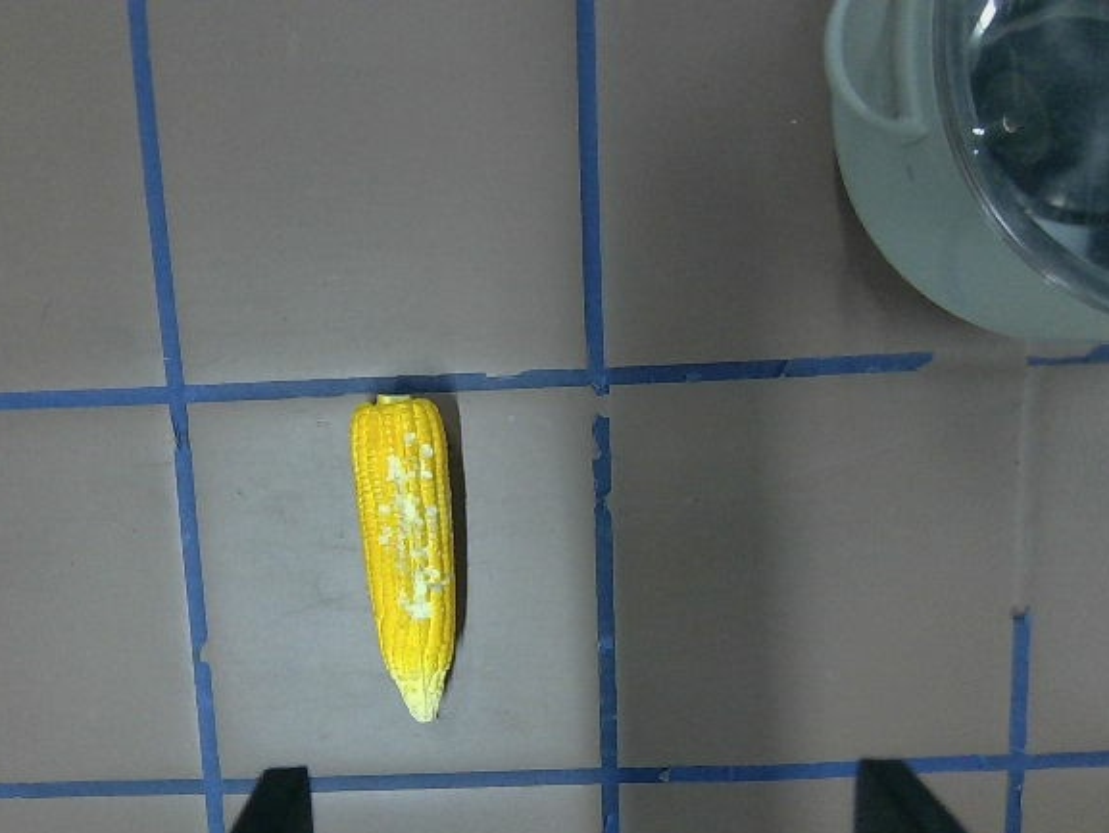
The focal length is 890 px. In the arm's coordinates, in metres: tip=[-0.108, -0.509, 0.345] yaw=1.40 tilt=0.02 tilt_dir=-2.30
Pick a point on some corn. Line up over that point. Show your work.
Corn: pixel (400, 466)
Going straight down, the gripper lands at: (545, 504)
Offset right in the image ≈ -0.074 m
Offset up in the image ≈ 0.028 m
Image right, in the arm's axes = (cos(yaw), sin(yaw)) = (cos(1.40), sin(1.40)) = (0.170, 0.985)
Image up, in the arm's axes = (-sin(yaw), cos(yaw)) = (-0.985, 0.170)
Move = offset right × image right + offset up × image up = -0.074 × (0.170, 0.985) + 0.028 × (-0.985, 0.170) = (-0.040, -0.068) m
New position = tip + move = (-0.108, -0.509) + (-0.040, -0.068) = (-0.148, -0.577) m
Length of the move = √((-0.040)² + (-0.068)²) = 0.079 m
Already lined up (within 0.02 m)? 0.079 ≥ 0.02, so no
